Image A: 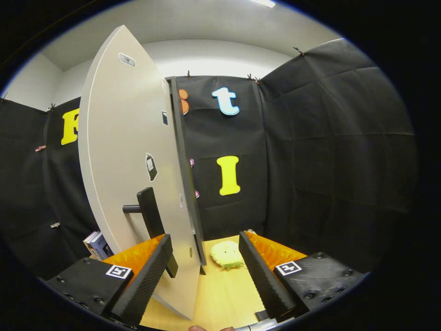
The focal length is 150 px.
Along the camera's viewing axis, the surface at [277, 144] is 108.7 centimetres out.
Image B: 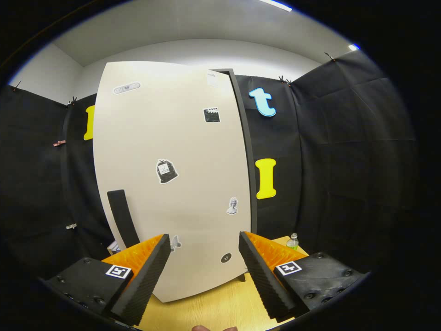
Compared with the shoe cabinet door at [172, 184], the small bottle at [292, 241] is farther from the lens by 29.8 centimetres.
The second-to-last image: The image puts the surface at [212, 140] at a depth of 108.5 centimetres.
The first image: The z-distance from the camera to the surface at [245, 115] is 113.8 centimetres.
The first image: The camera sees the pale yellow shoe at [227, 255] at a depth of 67.6 centimetres.
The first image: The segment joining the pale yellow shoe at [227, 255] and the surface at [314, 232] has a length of 64.0 centimetres.
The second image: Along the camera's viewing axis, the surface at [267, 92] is 104.5 centimetres out.
